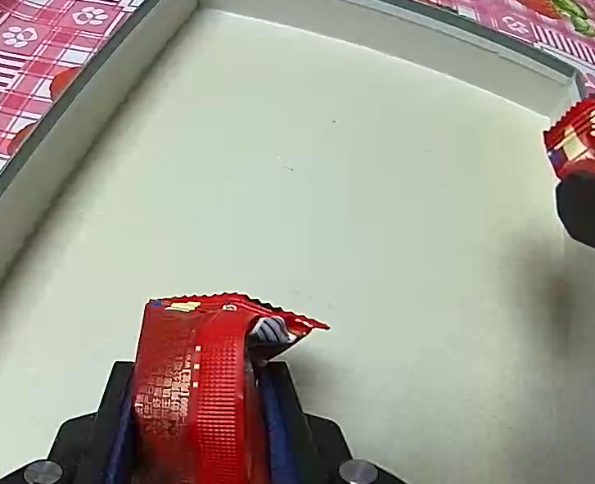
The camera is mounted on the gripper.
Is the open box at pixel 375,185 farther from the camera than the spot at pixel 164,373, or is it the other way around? open box at pixel 375,185
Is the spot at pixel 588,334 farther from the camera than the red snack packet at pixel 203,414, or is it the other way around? spot at pixel 588,334
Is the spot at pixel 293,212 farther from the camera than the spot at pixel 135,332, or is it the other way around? spot at pixel 293,212
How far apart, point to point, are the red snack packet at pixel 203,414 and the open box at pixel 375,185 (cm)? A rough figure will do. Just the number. 13
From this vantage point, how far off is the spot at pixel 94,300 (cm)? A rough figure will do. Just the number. 15
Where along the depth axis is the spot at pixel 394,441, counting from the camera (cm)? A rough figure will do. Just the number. 14
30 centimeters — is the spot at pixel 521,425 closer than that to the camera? yep
